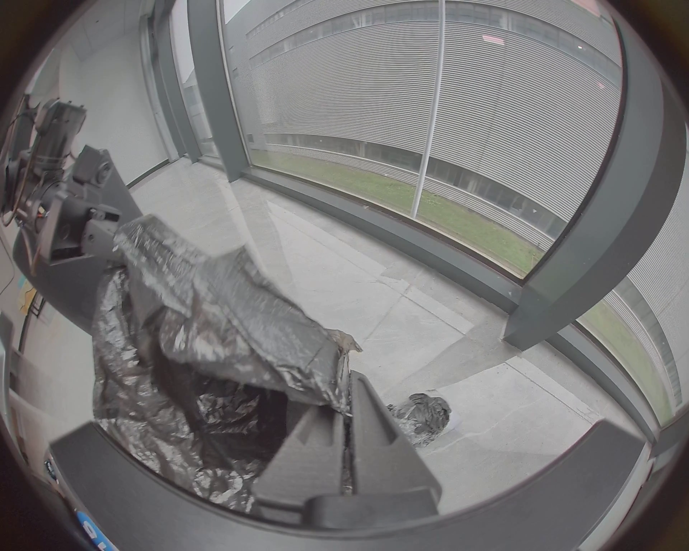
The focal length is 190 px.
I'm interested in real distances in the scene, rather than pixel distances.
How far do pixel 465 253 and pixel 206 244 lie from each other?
2.719 ft

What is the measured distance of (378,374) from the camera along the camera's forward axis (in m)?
0.305

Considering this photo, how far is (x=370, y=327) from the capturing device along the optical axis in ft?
1.193

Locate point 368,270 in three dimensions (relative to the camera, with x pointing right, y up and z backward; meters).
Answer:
(0.062, 0.014, -0.459)

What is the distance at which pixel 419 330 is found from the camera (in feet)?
1.149

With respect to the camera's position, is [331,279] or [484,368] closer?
[484,368]

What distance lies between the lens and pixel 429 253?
0.451m

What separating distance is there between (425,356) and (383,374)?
0.288ft

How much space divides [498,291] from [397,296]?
0.248m

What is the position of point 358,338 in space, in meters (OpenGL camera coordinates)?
(0.029, -0.123, -0.356)

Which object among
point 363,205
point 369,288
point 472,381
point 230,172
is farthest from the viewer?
point 230,172

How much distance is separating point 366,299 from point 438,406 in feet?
0.821

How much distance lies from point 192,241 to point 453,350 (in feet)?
2.923

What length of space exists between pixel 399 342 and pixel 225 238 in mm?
628

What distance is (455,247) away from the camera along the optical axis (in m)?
0.455

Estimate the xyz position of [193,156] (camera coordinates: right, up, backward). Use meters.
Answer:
(-1.656, 1.310, -1.465)

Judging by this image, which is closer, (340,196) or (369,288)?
(369,288)

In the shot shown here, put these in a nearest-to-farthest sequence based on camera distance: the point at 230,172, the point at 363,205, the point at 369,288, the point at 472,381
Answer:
the point at 472,381
the point at 369,288
the point at 363,205
the point at 230,172

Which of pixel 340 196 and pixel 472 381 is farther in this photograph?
pixel 340 196

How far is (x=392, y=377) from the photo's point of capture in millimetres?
301

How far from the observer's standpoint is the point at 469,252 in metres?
0.436

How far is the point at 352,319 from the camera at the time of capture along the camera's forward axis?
14.84 inches

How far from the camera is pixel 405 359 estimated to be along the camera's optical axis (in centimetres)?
31.8
